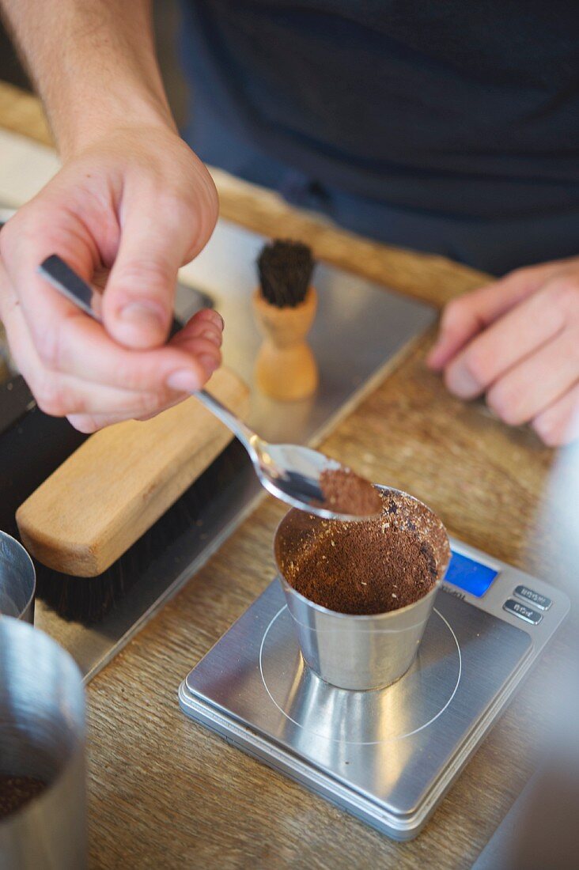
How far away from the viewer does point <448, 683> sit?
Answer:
441 mm
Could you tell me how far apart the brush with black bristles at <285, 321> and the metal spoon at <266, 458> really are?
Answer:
118 mm
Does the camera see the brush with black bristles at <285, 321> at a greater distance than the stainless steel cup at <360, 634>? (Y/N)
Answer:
Y
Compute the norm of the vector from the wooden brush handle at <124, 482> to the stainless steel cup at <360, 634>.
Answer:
130 mm
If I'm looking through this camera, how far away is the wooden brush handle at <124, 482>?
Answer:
490 mm
